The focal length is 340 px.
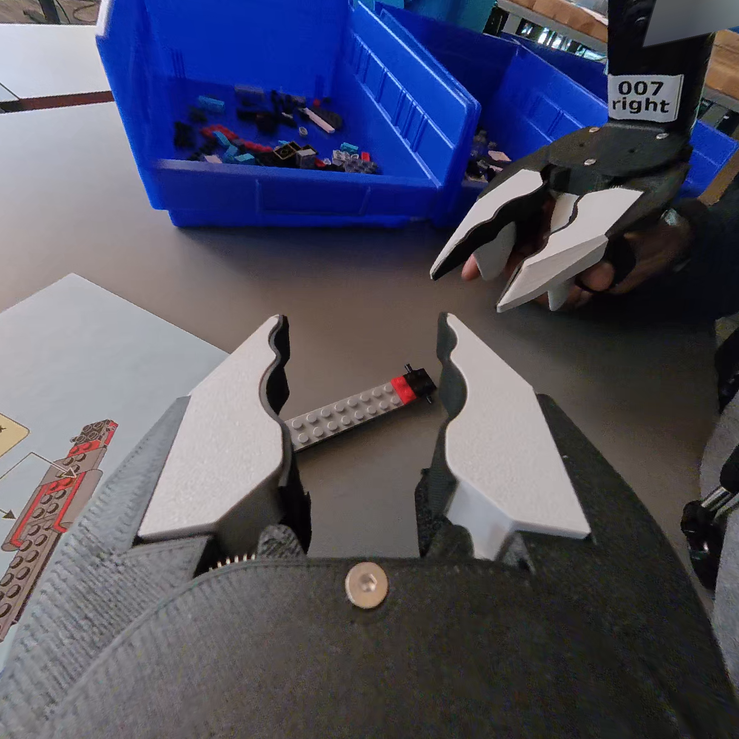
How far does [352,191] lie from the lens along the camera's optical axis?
0.24 meters

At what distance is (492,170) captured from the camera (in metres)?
0.40

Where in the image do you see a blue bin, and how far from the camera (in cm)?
(222, 56), 35.5 cm

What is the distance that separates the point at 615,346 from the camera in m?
0.29

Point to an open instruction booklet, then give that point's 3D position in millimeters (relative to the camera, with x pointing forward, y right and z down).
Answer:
[68, 365], at (165, -147, -2)

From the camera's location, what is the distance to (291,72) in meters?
0.39

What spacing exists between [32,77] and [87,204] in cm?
20.0

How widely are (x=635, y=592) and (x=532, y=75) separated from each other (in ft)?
1.87

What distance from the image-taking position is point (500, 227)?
0.22 meters

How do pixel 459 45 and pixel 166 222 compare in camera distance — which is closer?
pixel 166 222

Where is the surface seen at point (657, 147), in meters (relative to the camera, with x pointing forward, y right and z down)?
(0.195, 0.167, -0.129)

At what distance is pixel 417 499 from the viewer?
0.17m

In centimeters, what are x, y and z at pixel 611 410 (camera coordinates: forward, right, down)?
(24.8, 17.2, 2.9)

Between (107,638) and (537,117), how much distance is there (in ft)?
1.85

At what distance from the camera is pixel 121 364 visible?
0.567 ft

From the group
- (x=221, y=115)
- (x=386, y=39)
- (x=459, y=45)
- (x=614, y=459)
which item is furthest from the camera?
(x=459, y=45)

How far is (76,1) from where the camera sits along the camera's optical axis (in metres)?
2.48

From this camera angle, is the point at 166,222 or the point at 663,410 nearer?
the point at 166,222

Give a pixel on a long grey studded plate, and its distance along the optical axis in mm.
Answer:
(346,414), 186 mm

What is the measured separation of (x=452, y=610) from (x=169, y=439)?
67 millimetres
